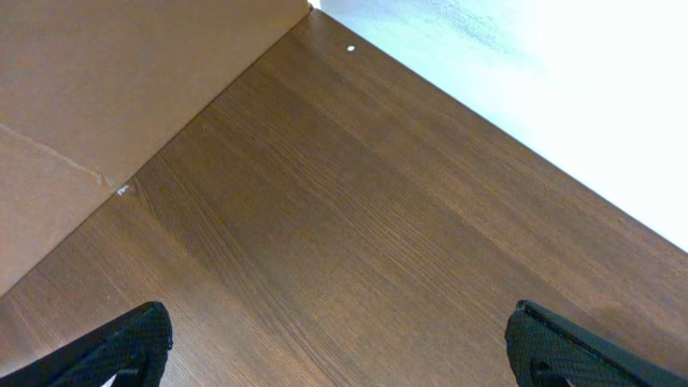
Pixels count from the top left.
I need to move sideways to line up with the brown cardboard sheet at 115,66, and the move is 0.261 m left.
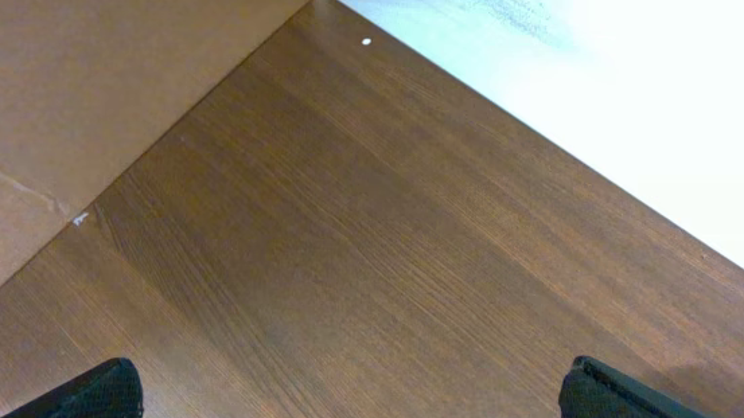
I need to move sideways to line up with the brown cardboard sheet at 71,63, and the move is 0.261 m left.
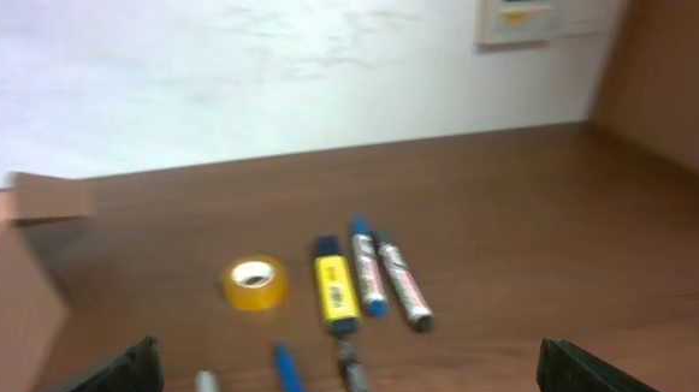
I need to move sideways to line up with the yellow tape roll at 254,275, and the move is 0.093 m left.
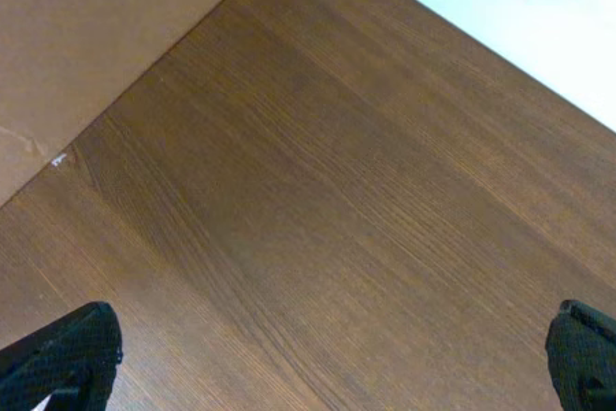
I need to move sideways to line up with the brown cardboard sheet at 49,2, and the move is 0.261 m left.
